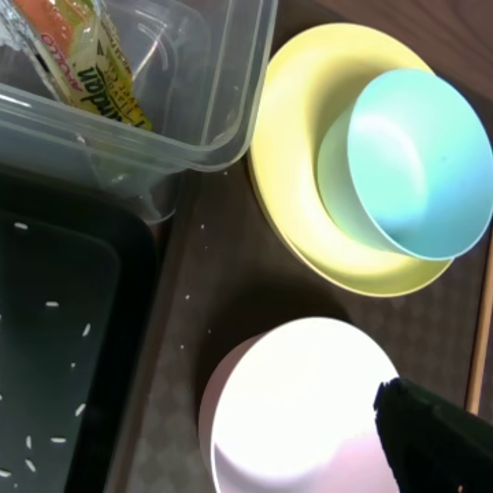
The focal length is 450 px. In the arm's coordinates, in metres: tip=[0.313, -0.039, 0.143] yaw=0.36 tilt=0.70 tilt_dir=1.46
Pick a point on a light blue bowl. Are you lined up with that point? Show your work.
Light blue bowl: at (407, 177)
Where the gripper would land if it went straight down: (76, 352)
Offset right in the image ≈ 0.226 m
Offset up in the image ≈ 0.120 m
Image right, in the arm's axes = (cos(yaw), sin(yaw)) = (cos(0.36), sin(0.36)) = (0.936, 0.352)
Image up, in the arm's axes = (-sin(yaw), cos(yaw)) = (-0.352, 0.936)
Move = offset right * image right + offset up * image up = 0.226 * (0.936, 0.352) + 0.120 * (-0.352, 0.936) = (0.169, 0.192) m
New position = tip + move = (0.313, -0.039) + (0.169, 0.192) = (0.482, 0.153) m
Length of the move = sqrt(0.169^2 + 0.192^2) = 0.256 m
Lined up (within 0.02 m)? 0.256 >= 0.02, so no
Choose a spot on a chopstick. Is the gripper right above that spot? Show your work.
Chopstick: at (484, 323)
Where the gripper would land if it went straight down: (76, 352)
Offset right in the image ≈ 0.296 m
Offset up in the image ≈ 0.017 m
Image right, in the arm's axes = (cos(yaw), sin(yaw)) = (cos(0.36), sin(0.36)) = (0.936, 0.352)
Image up, in the arm's axes = (-sin(yaw), cos(yaw)) = (-0.352, 0.936)
Move = offset right * image right + offset up * image up = 0.296 * (0.936, 0.352) + 0.017 * (-0.352, 0.936) = (0.271, 0.120) m
New position = tip + move = (0.313, -0.039) + (0.271, 0.120) = (0.584, 0.081) m
Length of the move = sqrt(0.271^2 + 0.120^2) = 0.296 m
Lined up (within 0.02 m)? 0.296 >= 0.02, so no
